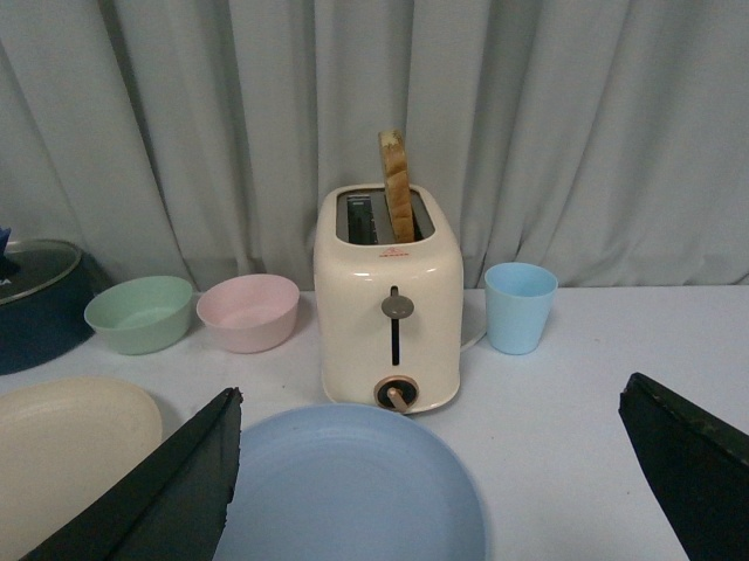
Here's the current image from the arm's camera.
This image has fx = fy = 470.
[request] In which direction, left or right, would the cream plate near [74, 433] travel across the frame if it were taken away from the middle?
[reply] Left.
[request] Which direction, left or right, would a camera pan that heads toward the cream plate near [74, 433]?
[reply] Left.
